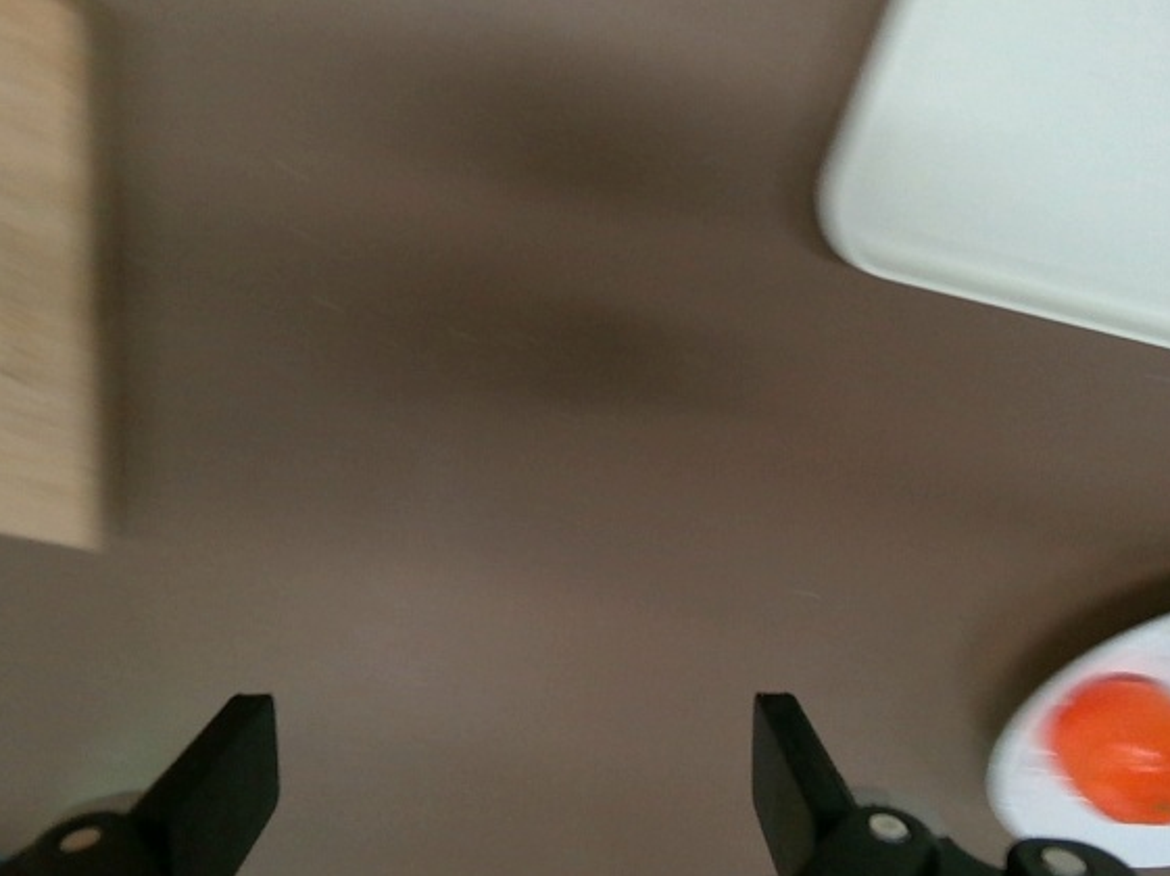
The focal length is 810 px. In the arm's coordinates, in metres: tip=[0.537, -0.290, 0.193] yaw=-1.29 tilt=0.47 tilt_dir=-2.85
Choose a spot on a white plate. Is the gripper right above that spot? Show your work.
White plate: pixel (1031, 155)
Going straight down, the gripper lands at: (536, 306)
Offset right in the picture ~ 0.186 m
Offset up in the picture ~ 0.057 m
Picture right, in the arm's axes = (cos(yaw), sin(yaw)) = (cos(-1.29), sin(-1.29)) = (0.277, -0.961)
Picture up, in the arm's axes = (-sin(yaw), cos(yaw)) = (0.961, 0.277)
Move = offset right * picture right + offset up * picture up = 0.186 * (0.277, -0.961) + 0.057 * (0.961, 0.277) = (0.106, -0.163) m
New position = tip + move = (0.537, -0.290) + (0.106, -0.163) = (0.643, -0.453) m
Length of the move = sqrt(0.106**2 + (-0.163)**2) = 0.194 m
Lined up (within 0.02 m)? 0.194 >= 0.02, so no
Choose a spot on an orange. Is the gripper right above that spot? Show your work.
Orange: pixel (1133, 751)
Going straight down, the gripper lands at: (536, 306)
Offset right in the picture ~ 0.300 m
Offset up in the picture ~ -0.238 m
Picture right, in the arm's axes = (cos(yaw), sin(yaw)) = (cos(-1.29), sin(-1.29)) = (0.277, -0.961)
Picture up, in the arm's axes = (-sin(yaw), cos(yaw)) = (0.961, 0.277)
Move = offset right * picture right + offset up * picture up = 0.300 * (0.277, -0.961) + (-0.238) * (0.961, 0.277) = (-0.146, -0.354) m
New position = tip + move = (0.537, -0.290) + (-0.146, -0.354) = (0.391, -0.644) m
Length of the move = sqrt((-0.146)**2 + (-0.354)**2) = 0.383 m
Lined up (within 0.02 m)? 0.383 >= 0.02, so no
